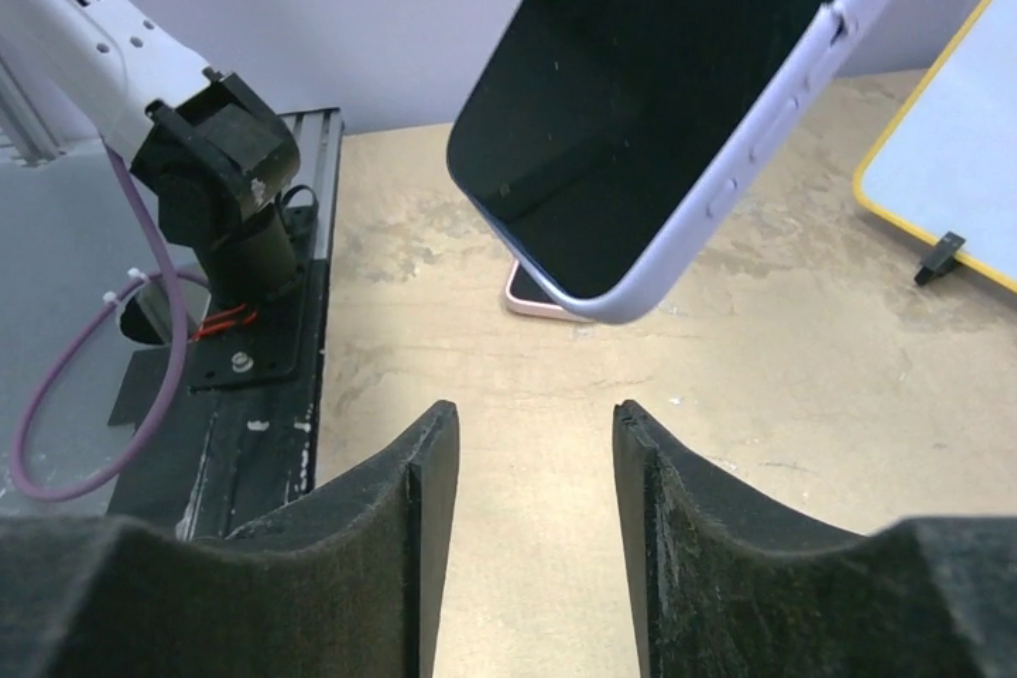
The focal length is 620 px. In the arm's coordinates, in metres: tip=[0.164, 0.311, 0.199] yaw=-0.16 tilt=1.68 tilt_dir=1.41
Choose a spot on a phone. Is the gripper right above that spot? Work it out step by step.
Phone: pixel (641, 98)
Spot straight below the gripper: (556, 670)
Error right in the picture ≈ 0.024 m
Error up in the picture ≈ 0.023 m
Picture right, in the arm's axes = (cos(yaw), sin(yaw)) = (cos(-0.16), sin(-0.16)) = (0.987, -0.159)
Picture up, in the arm's axes = (-sin(yaw), cos(yaw)) = (0.159, 0.987)
Move = error right * picture right + error up * picture up = 0.024 * (0.987, -0.159) + 0.023 * (0.159, 0.987) = (0.027, 0.019) m
Target = tip + move = (0.164, 0.311) + (0.027, 0.019) = (0.191, 0.330) m
Distance to move = sqrt(0.027^2 + 0.019^2) = 0.033 m
Lined up (within 0.02 m)? 0.033 >= 0.02, so no
